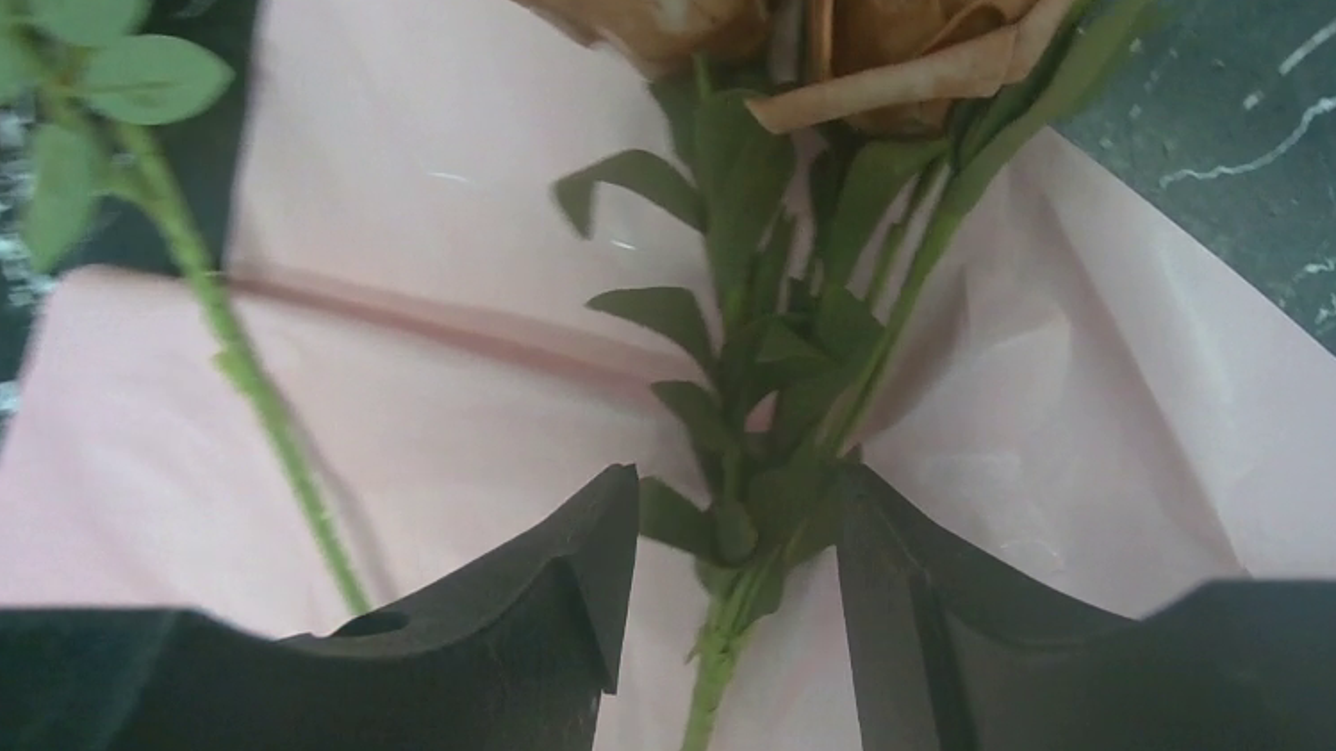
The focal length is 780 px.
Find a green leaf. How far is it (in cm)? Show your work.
Position in the image: (152, 79)
Edges: (86, 67), (221, 94)
Span in the image = sqrt((221 - 86)^2 + (94 - 67)^2) = 138 px
Physical span: about 3.2 cm
Distance from the camera = focal length * physical span / span in the image = 780 * 3.2 / 138 = 18.1 cm
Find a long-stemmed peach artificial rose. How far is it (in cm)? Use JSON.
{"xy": [956, 38], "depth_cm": 10.4}
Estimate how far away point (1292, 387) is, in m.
0.15
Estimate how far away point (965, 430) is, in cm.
17.0
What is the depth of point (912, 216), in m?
0.13
